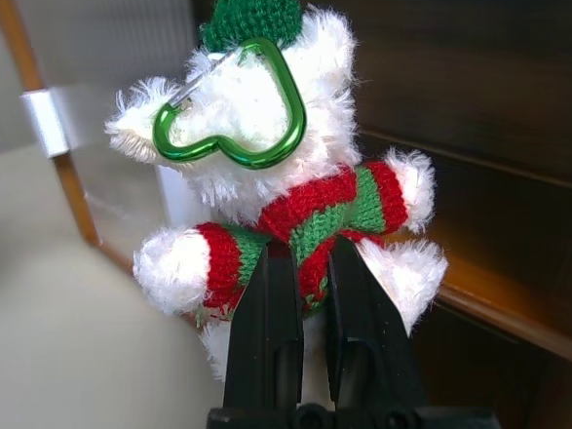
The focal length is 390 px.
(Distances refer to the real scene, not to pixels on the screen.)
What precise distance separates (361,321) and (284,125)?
0.156ft

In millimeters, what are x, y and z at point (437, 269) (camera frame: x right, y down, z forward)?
(43, 16, 110)

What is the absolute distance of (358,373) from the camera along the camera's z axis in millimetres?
74

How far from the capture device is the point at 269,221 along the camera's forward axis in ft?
0.329

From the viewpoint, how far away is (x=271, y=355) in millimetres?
69

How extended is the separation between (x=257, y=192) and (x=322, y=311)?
33 millimetres

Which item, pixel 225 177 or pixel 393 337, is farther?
pixel 225 177

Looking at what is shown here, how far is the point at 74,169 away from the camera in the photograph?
1.383 ft

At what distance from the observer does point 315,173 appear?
10.0 cm

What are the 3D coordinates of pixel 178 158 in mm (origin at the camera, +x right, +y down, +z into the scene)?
(-27, -14, 96)

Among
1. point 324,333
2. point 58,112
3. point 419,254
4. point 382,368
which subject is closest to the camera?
point 382,368

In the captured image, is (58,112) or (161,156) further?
(58,112)

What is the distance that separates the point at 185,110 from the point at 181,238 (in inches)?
1.32

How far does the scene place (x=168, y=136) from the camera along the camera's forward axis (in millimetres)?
99

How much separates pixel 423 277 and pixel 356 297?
0.034m

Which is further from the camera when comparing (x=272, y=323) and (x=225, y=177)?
(x=225, y=177)

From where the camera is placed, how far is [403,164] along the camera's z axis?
0.406 feet

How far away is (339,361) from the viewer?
0.243 feet

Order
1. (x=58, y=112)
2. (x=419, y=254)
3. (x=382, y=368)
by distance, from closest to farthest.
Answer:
(x=382, y=368)
(x=419, y=254)
(x=58, y=112)

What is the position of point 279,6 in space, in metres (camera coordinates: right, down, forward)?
(-0.002, -0.053, 0.097)

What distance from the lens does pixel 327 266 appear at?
0.092 metres

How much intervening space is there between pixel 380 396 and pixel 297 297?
0.080ft

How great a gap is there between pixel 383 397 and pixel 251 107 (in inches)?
2.65
